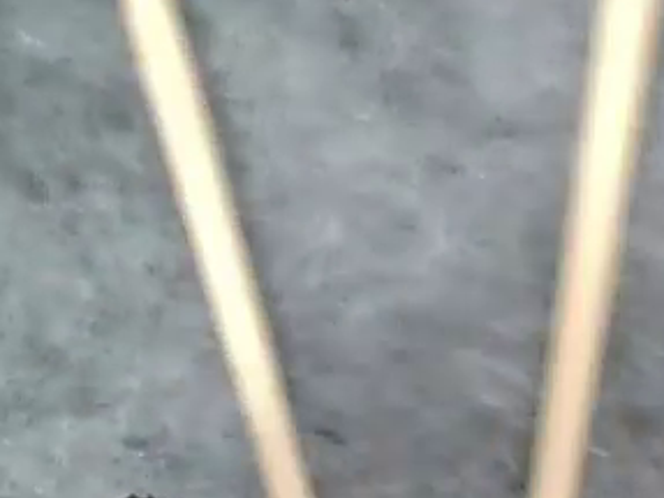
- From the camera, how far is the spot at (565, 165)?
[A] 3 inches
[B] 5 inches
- [B]
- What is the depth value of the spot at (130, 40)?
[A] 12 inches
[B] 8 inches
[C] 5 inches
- [C]
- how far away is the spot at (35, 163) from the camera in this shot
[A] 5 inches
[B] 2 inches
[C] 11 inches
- [A]
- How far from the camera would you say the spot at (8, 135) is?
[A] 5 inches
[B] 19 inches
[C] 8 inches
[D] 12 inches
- [A]
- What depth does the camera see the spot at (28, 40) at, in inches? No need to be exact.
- 5 inches
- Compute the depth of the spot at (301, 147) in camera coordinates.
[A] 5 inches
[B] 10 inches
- [A]
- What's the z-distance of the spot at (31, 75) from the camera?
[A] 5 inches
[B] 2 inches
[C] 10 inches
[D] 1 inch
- [A]
